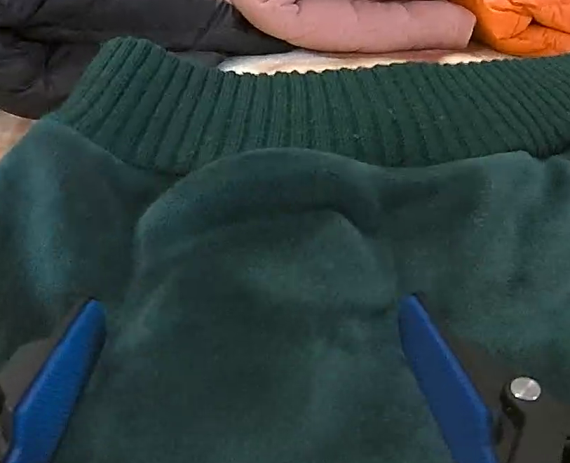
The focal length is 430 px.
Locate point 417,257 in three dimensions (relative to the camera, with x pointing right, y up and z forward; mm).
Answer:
(43, -9, 135)

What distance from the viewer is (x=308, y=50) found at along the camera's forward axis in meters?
0.325

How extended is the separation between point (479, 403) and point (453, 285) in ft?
0.193

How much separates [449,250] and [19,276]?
5.34 inches

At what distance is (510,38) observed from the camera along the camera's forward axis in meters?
0.326

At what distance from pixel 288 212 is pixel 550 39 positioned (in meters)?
0.356

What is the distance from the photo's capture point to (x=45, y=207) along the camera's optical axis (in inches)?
4.77

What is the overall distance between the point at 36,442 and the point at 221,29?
0.300m

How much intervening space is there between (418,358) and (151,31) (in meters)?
0.265

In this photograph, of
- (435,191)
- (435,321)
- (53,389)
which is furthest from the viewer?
(435,191)

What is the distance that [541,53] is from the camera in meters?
0.328

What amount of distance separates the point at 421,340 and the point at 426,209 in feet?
0.190

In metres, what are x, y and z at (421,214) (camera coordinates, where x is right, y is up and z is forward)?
(0.047, 0.005, 0.144)

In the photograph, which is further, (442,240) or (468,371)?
(442,240)

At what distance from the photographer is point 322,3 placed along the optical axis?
1.009 ft

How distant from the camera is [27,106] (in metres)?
0.224

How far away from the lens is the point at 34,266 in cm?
11.4

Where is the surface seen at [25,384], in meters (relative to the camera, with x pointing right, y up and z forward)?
(-0.052, -0.032, 0.073)

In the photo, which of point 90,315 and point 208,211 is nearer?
point 90,315

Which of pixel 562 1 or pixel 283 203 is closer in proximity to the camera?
pixel 283 203

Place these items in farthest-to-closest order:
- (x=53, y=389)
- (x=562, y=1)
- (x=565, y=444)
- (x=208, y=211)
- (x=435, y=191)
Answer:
(x=562, y=1)
(x=435, y=191)
(x=208, y=211)
(x=53, y=389)
(x=565, y=444)

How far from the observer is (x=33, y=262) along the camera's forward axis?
0.114m

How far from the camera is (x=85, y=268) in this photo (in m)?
0.119
